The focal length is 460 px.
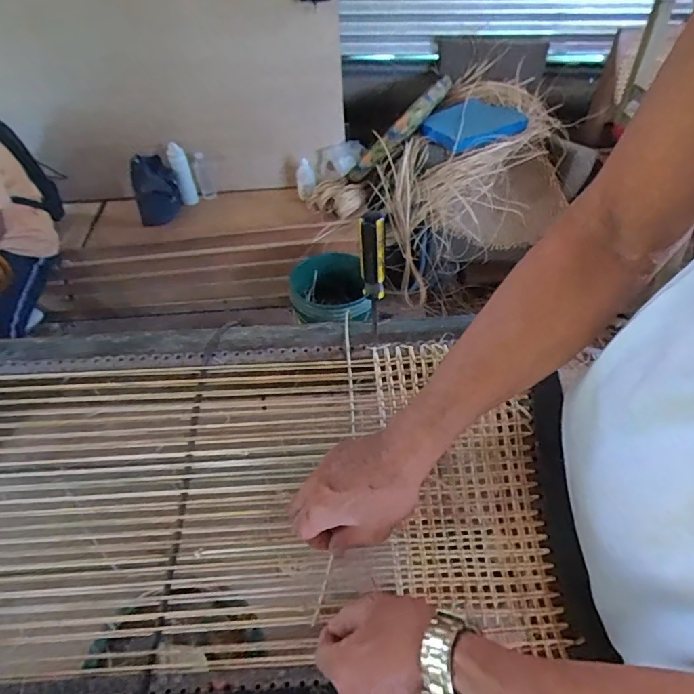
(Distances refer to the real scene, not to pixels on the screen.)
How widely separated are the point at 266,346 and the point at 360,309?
0.931 m

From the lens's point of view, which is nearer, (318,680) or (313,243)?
(318,680)

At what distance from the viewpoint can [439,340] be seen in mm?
503

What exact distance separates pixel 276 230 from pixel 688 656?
1.584 meters

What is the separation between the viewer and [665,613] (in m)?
0.307

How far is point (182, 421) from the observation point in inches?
18.67

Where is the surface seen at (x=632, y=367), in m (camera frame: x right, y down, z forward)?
(0.189, 0.014, 0.305)

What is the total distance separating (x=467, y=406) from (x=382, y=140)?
1.408 metres

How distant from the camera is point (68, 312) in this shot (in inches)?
71.88

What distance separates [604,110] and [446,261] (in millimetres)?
751

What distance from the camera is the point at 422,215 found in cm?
158.4

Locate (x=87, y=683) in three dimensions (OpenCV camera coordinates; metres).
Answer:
(-0.224, 0.290, 0.397)

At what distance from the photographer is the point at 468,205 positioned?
1.547m

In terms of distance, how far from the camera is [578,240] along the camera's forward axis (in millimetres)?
328

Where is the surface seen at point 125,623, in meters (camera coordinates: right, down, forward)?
(-0.203, 0.253, 0.422)

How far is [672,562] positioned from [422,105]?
156.9 centimetres

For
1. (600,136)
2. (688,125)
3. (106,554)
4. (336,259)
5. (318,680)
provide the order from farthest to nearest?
(600,136) > (336,259) > (106,554) > (318,680) > (688,125)

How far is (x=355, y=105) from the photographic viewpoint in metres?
1.792

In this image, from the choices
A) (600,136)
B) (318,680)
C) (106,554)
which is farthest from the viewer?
(600,136)

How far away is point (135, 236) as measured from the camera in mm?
1685

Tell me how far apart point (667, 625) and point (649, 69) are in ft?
5.784

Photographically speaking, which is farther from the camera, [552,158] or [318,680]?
[552,158]

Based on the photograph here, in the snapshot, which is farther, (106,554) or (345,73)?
(345,73)
